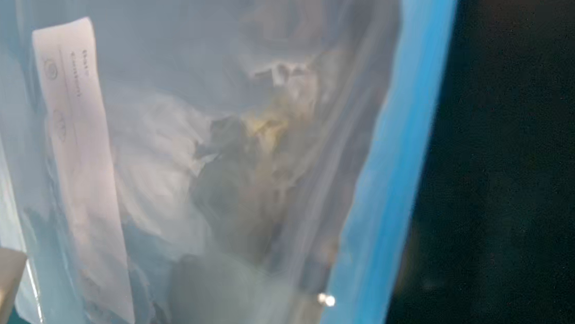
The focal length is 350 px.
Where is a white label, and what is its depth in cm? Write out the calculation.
Location: (64, 47)
Edge pixels: (61, 25), (108, 309)
Size in pixels = √((108 - 61)² + (309 - 25)²) = 288 px
Actual size ≈ 13.3 cm
Depth = focal length × actual size / size in pixels = 350 × 13.3 / 288 = 16.2 cm
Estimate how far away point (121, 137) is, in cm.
13.9
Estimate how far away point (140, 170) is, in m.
0.137
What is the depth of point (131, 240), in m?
0.155
